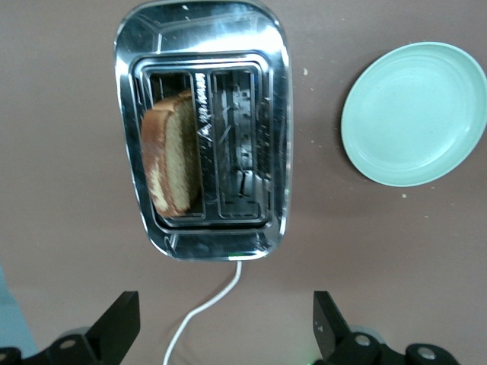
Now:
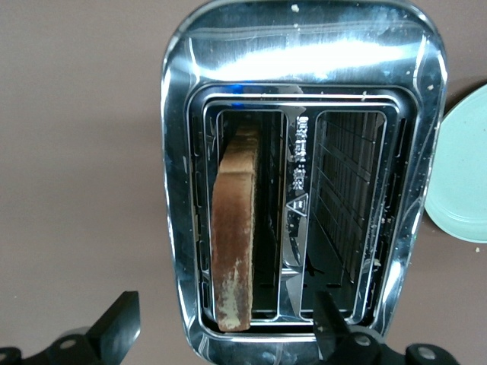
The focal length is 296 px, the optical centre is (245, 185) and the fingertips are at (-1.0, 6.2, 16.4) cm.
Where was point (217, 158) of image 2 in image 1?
[151, 104]
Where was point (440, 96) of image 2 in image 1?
[283, 56]
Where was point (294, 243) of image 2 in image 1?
[207, 160]
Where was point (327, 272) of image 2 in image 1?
[251, 195]
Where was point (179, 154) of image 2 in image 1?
[128, 102]
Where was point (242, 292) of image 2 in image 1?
[163, 179]
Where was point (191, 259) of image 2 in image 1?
[142, 173]
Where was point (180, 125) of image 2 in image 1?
[127, 83]
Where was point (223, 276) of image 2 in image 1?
[149, 168]
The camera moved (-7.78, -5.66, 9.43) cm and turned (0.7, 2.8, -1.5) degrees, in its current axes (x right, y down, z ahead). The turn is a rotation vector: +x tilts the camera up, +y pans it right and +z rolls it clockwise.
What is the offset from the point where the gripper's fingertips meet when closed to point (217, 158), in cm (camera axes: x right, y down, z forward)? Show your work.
Match in image 1: (151, 104)
Lens distortion: small
With the camera's turn undone = (151, 104) rotated by (-0.7, -2.8, 1.5) degrees = (137, 104)
Disparity in x = 137 - 217 = -80 px
Pixels from centre = 137 - 245 = -108 px
Depth = (focal length × move right - pixels from centre × move ahead) / disparity = (296 × (-7.78) - (-108) × 9.43) / (-80) = (-2302.88 - (-1018.44)) / (-80) = -1284.44 / (-80) = 16.1 cm
Right of the camera = (x - centre x) × depth / focal length = (217 - 245) × 16.1 / 296 = -1.5 cm
Down from the camera = (y - centre y) × depth / focal length = (158 - 185) × 16.1 / 296 = -1.5 cm
From the fingertips = (right, down, depth) - fingertips = (-1.5, -1.5, 16.1) - (-1.0, 6.2, 16.4) = (-0.5, -7.7, -0.3) cm
Would the fingertips close on that exact spot? no
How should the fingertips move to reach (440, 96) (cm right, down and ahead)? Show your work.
Match in image 1: (283, 56)
Lens distortion: small
With the camera's turn undone = (283, 56) rotated by (-0.7, -2.8, 1.5) degrees = (271, 62)
Disparity in x = 271 - 440 = -169 px
Pixels from centre = 271 - 245 = 26 px
Depth = (focal length × move right - pixels from centre × move ahead) / disparity = (296 × (-7.78) - 26 × 9.43) / (-169) = (-2302.88 - 245.18) / (-169) = -2548.06 / (-169) = 15.1 cm
Right of the camera = (x - centre x) × depth / focal length = (440 - 245) × 15.1 / 296 = 9.9 cm
Down from the camera = (y - centre y) × depth / focal length = (96 - 185) × 15.1 / 296 = -4.5 cm
From the fingertips = (right, down, depth) - fingertips = (9.9, -4.5, 15.1) - (-1.0, 6.2, 16.4) = (10.9, -10.7, -1.3) cm
Would the fingertips close on that exact spot? no
